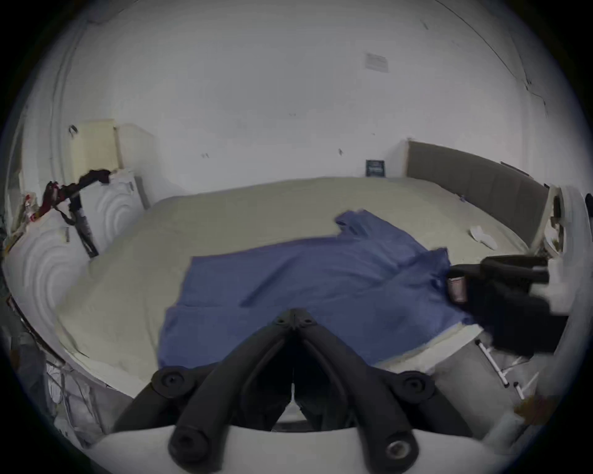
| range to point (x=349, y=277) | 0.339m |
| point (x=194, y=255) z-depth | 0.444m |
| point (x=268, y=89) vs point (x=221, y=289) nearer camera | point (x=221, y=289) |
